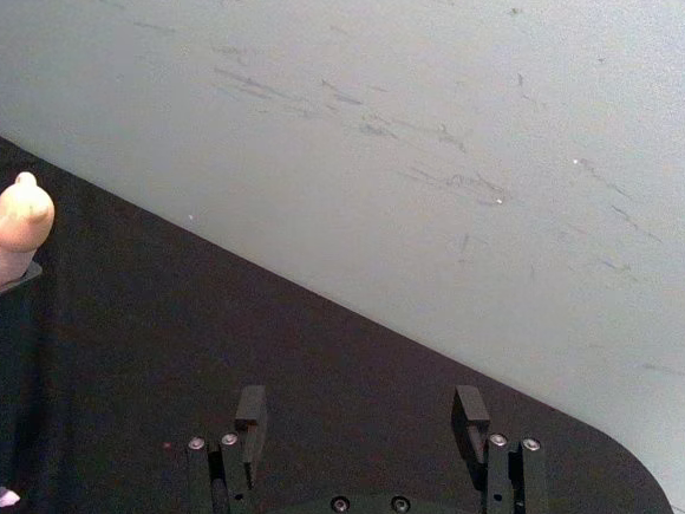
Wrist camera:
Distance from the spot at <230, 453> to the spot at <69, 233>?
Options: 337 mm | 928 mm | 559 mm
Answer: 337 mm
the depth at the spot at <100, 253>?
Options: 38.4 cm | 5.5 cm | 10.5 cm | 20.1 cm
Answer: 38.4 cm
